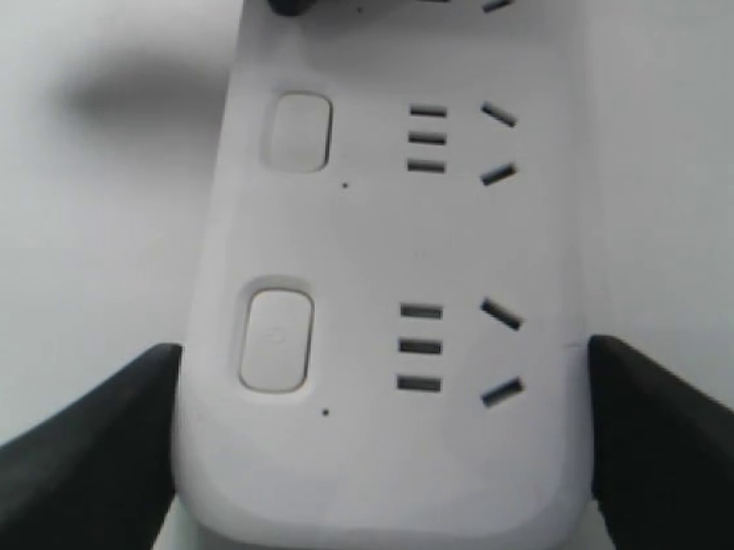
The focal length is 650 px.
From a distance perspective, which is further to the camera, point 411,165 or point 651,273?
point 651,273

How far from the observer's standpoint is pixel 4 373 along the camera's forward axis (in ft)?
0.476

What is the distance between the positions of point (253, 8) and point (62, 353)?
8.5 cm

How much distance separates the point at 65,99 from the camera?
167 mm

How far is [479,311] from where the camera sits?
11.0cm

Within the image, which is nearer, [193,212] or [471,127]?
[471,127]

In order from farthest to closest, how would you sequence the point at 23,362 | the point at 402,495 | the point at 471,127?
the point at 23,362
the point at 471,127
the point at 402,495

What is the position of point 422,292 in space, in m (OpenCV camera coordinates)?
(0.009, 0.003, 0.109)

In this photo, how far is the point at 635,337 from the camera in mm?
152

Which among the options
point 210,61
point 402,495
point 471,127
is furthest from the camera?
point 210,61

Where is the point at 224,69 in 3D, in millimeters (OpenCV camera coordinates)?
(-38, -54, 171)

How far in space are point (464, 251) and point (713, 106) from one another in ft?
0.346

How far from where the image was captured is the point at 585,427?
0.107 metres

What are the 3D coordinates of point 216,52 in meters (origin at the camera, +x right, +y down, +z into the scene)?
(-0.040, -0.060, 0.173)

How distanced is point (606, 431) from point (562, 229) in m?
0.035

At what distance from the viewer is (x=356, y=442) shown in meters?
0.102

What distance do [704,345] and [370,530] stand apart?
96 millimetres

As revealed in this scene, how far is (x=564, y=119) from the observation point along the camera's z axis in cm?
12.4

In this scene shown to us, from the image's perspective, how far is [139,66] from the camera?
0.171 m

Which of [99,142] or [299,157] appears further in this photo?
[99,142]

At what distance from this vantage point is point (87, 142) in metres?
0.163

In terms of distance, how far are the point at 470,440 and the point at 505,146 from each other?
0.054 metres

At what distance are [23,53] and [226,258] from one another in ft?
0.338
